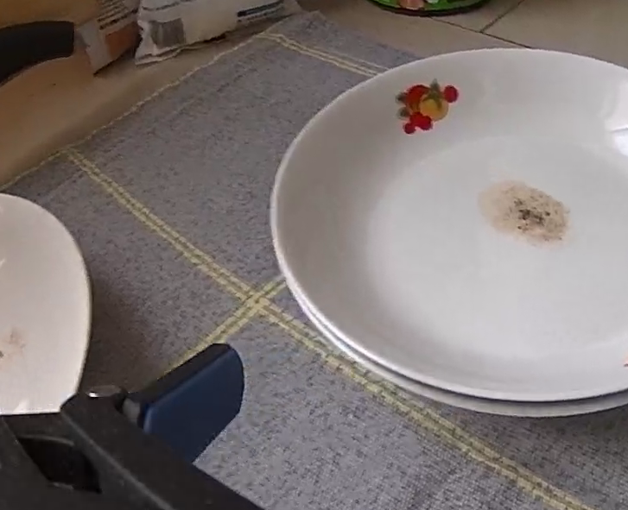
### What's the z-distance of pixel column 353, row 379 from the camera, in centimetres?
About 21.7 cm

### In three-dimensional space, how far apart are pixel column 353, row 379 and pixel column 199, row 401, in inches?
About 3.9 in

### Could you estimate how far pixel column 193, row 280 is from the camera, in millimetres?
About 258 mm

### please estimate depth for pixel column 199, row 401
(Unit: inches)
About 4.9 in

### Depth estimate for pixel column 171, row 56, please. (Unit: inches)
About 15.4 in

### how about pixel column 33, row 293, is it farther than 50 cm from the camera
No

